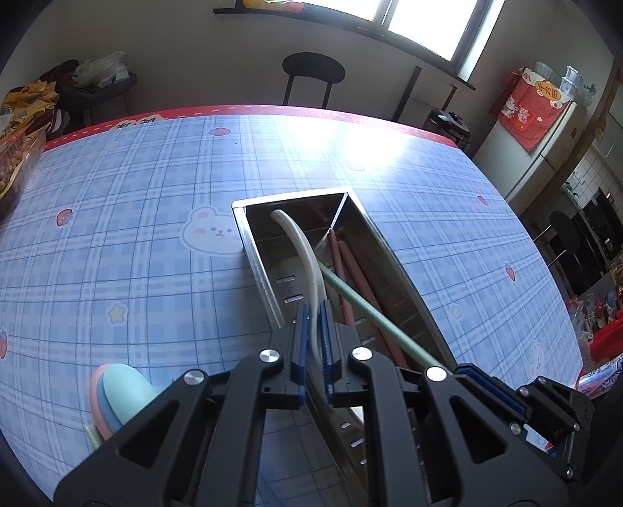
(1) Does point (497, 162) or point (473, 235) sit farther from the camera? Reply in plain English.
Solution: Point (497, 162), it's more distant.
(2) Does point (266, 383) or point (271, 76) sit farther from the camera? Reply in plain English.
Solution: Point (271, 76), it's more distant.
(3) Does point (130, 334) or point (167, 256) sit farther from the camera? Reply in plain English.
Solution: Point (167, 256), it's more distant.
